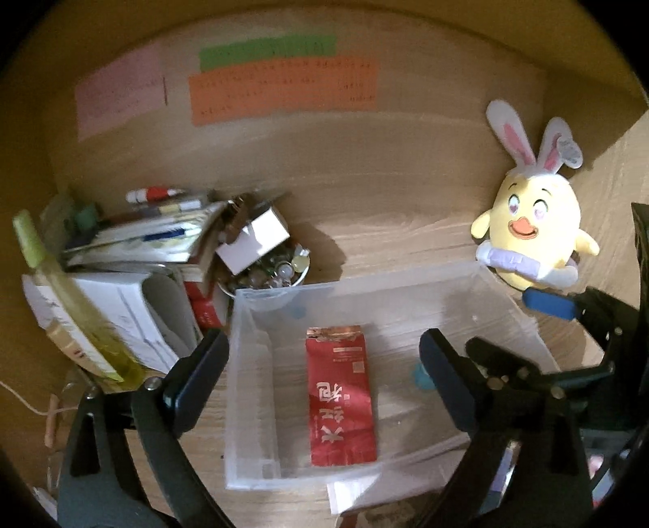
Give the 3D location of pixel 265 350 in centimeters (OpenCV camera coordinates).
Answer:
(-5.9, 9.0, 23.8)

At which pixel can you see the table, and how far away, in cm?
(385, 227), 34.5 cm

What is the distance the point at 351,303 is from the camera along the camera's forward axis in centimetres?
23.9

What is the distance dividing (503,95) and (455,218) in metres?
0.222

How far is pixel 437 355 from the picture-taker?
9.1 centimetres

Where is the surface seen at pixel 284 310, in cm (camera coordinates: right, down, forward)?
(-3.8, 4.7, 23.4)

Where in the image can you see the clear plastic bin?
[259,308]

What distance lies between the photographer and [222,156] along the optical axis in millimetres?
249

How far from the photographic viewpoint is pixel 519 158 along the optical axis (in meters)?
0.263

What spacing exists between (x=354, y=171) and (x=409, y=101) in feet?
0.377

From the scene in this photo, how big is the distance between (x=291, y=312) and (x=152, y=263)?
0.136 m

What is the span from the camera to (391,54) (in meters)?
0.202

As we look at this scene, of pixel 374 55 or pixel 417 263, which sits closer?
pixel 374 55

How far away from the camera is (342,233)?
33.8 centimetres

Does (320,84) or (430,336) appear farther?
(320,84)

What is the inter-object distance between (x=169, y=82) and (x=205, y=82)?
0.151 feet

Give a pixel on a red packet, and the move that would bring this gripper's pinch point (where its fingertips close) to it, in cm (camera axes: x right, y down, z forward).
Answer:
(340, 398), offset (1.5, 8.4, 6.3)

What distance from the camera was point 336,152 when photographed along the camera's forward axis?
0.890ft

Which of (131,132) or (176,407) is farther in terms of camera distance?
(131,132)

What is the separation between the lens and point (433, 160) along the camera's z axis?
0.292m
